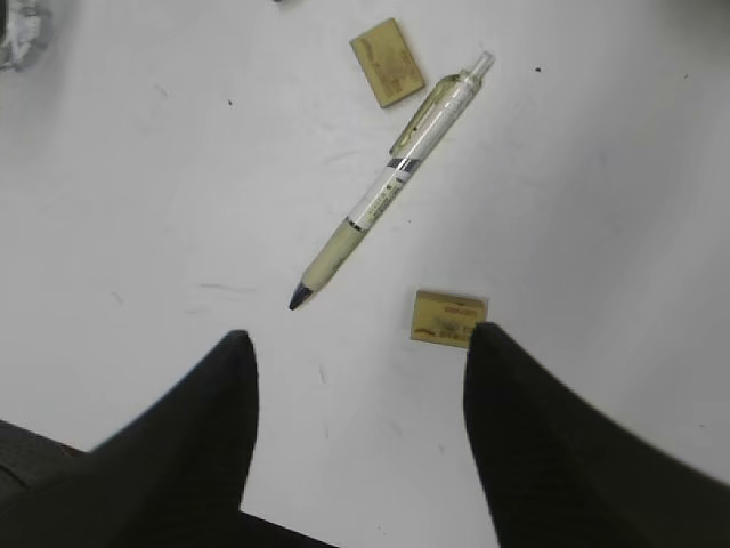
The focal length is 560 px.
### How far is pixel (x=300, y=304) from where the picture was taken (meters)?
0.273

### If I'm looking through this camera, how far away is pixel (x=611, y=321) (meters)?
0.258

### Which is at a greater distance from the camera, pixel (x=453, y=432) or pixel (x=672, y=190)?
pixel (x=453, y=432)

